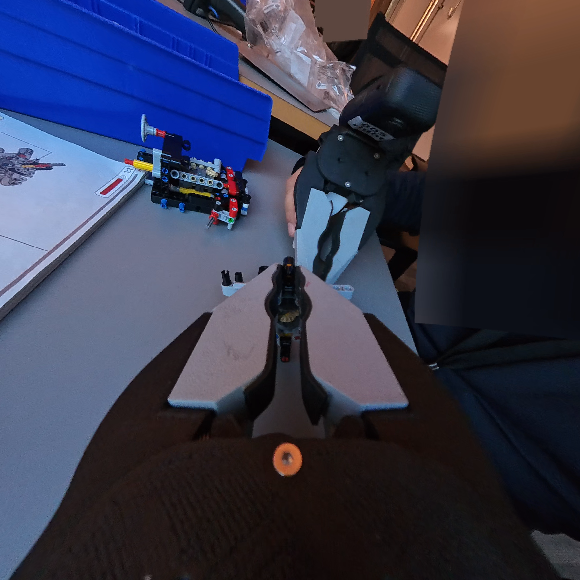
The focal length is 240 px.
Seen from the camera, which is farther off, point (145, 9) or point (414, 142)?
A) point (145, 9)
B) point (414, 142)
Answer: B
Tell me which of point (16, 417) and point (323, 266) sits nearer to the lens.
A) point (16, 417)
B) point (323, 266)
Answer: A
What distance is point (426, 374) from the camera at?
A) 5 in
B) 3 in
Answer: B
